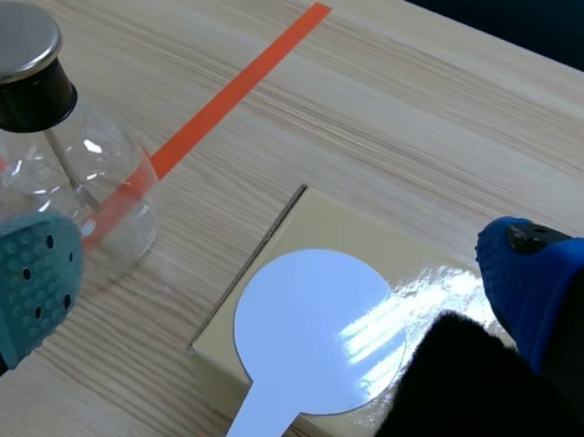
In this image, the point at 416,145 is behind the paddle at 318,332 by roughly 7.9 in.
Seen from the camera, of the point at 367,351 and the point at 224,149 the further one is the point at 224,149.
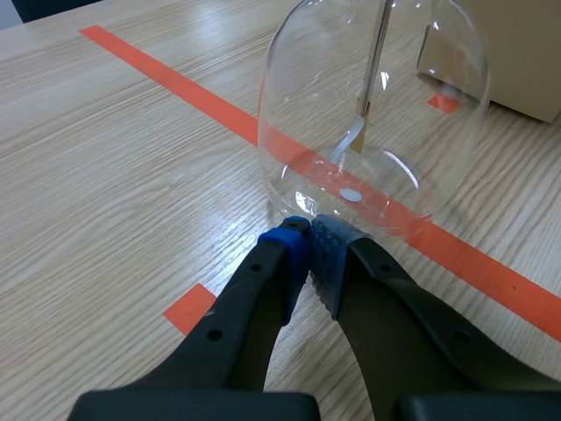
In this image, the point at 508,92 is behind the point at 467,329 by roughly 6.2 in.
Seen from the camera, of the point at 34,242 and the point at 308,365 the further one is the point at 34,242.
